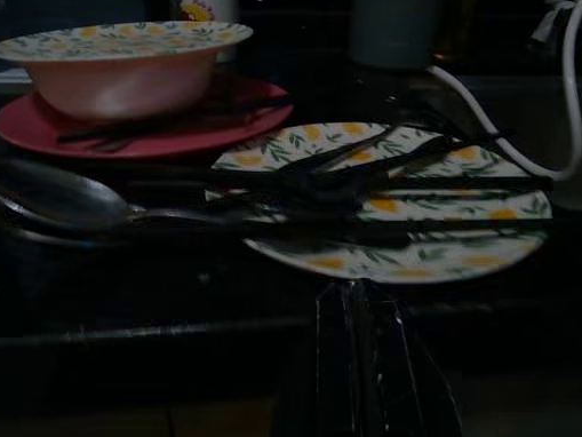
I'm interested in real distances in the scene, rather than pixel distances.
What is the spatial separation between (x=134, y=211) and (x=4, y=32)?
12.99 inches

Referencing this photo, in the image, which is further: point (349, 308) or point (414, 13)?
point (414, 13)

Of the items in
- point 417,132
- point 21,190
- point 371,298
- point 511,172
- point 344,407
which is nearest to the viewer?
point 344,407

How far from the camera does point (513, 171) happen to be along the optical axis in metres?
0.291

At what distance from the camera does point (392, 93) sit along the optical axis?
476mm

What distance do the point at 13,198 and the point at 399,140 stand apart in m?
0.246

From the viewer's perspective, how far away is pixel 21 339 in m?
0.170

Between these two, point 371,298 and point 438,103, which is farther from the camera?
point 438,103

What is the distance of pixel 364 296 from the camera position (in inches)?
3.73

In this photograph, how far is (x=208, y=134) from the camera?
1.122 feet

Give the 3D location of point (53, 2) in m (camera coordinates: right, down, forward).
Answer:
(-0.220, -0.200, 0.440)

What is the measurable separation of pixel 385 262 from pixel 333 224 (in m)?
0.031

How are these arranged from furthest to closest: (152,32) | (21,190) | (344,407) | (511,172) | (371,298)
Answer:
1. (152,32)
2. (511,172)
3. (21,190)
4. (371,298)
5. (344,407)

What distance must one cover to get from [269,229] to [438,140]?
177mm

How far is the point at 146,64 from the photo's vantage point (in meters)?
0.301

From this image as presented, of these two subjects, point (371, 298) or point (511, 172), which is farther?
point (511, 172)

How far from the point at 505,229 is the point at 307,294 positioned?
0.113 metres

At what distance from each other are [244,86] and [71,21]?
185mm

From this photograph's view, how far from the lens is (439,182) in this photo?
0.876 ft

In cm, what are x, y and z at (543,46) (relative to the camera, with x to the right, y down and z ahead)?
(36.3, -24.8, 64.0)

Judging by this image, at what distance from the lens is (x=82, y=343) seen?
0.169m

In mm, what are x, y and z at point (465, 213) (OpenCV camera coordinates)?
(96, -3, 250)

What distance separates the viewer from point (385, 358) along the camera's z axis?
0.254 feet
